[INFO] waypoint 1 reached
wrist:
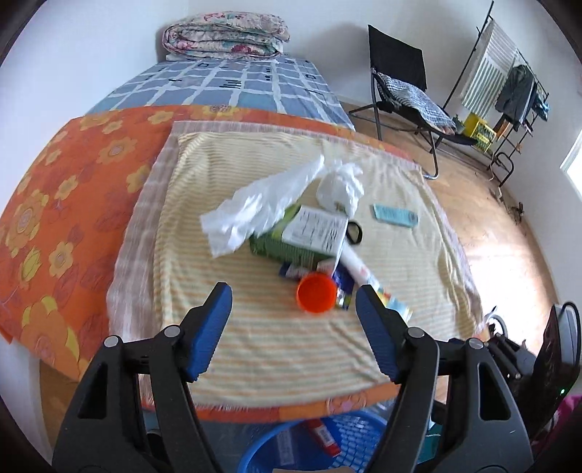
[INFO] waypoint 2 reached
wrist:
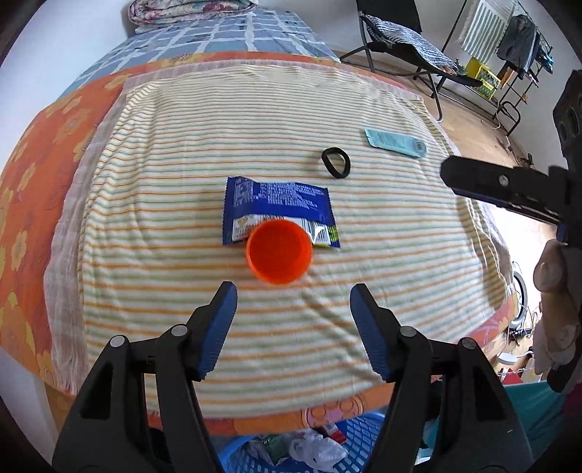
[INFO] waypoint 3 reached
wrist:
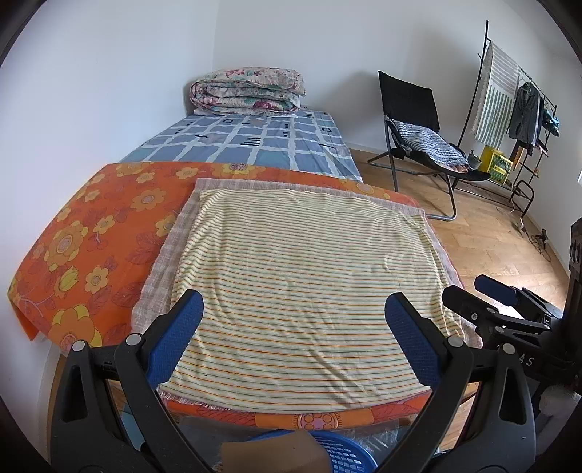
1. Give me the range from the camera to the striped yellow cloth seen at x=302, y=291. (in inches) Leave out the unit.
13.9
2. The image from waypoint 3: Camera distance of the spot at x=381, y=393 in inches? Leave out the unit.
9.3
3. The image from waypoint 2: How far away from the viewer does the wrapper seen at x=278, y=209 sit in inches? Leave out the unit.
7.0
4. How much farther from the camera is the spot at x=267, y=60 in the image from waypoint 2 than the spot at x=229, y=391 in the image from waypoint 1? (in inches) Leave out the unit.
6.0
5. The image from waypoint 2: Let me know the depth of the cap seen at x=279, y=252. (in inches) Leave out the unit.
6.1
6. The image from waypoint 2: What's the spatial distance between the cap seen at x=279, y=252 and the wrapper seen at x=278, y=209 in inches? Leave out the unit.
1.5
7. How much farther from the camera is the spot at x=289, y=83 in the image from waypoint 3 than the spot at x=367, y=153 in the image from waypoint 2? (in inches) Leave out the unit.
33.7
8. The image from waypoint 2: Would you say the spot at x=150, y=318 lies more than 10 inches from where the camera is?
No.
